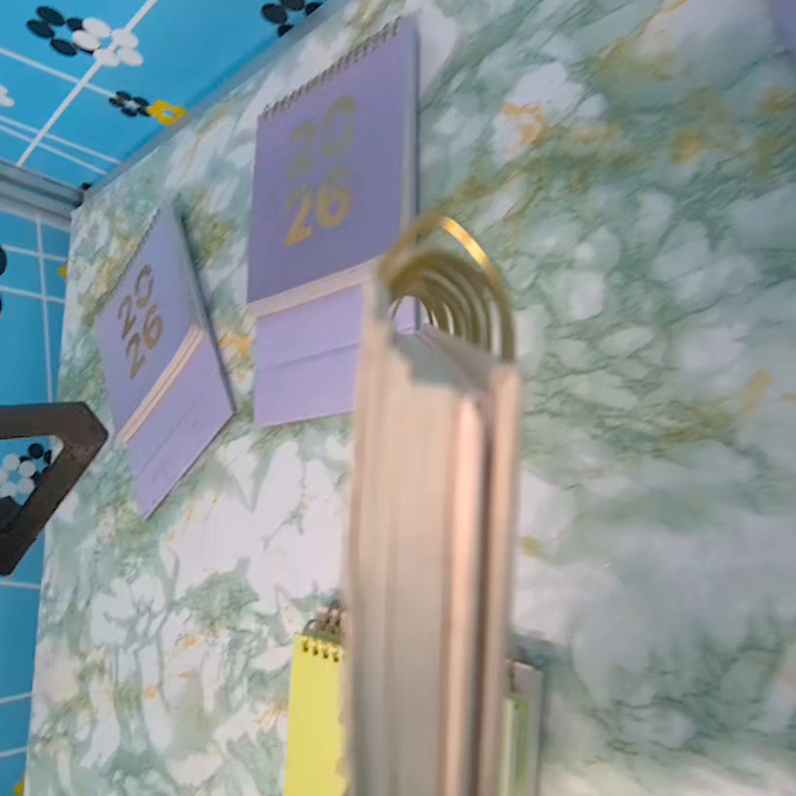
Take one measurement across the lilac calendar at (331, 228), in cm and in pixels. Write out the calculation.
True size ≈ 21.1 cm
Edge pixels: (326, 415), (337, 61)
Size in pixels = √((337 − 326)² + (415 − 61)²) = 354 px
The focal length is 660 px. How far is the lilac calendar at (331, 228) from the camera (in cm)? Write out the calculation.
Distance from the camera = focal length × true size ÷ size in pixels = 660 × 21.1 ÷ 354 = 39.3 cm
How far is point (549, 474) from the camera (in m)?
0.296
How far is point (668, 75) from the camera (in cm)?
27.8
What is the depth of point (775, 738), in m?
0.227
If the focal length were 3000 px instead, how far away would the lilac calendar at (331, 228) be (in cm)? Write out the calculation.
Distance from the camera = focal length × true size ÷ size in pixels = 3000 × 21.1 ÷ 354 = 178.8 cm
